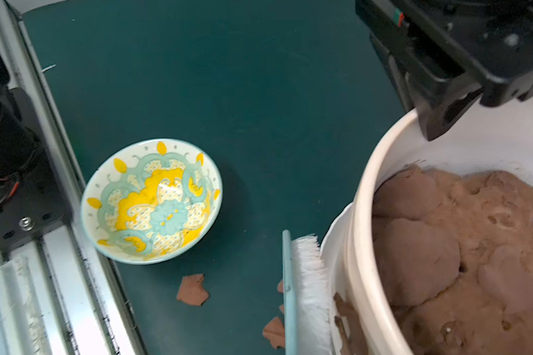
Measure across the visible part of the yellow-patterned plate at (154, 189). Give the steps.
True span ≈ 12.7 cm
Opposite edges: (94, 242), (209, 159)
Span in pixels = √((209 - 94)² + (242 - 159)²) = 142 px
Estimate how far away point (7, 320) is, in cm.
31.0
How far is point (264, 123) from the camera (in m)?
0.430
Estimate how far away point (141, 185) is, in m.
0.363
